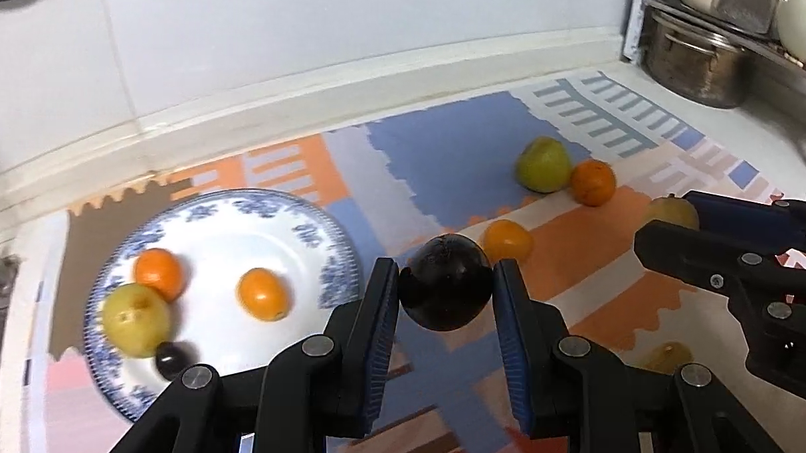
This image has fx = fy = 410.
Operator: How much distance separates the camera from the patterned mat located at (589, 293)? Report lengths in centimetres.
Robot: Roughly 26.2 centimeters from the viewpoint.
Operator: How much distance separates the camera from the yellowish fruit? Report lengths in centimetres.
Robot: Roughly 14.2 centimeters from the viewpoint.
Operator: How much distance separates the camera from the blue-rimmed plate? Report lengths in centimetres.
Robot: Roughly 29.8 centimeters from the viewpoint.
Operator: How much distance separates the camera from the dark plum? Report lengths in centimetres.
Robot: Roughly 10.6 centimeters from the viewpoint.
Operator: Find the true width of the dark plum. Report lengths in centimetres.
Robot: 2.6 centimeters
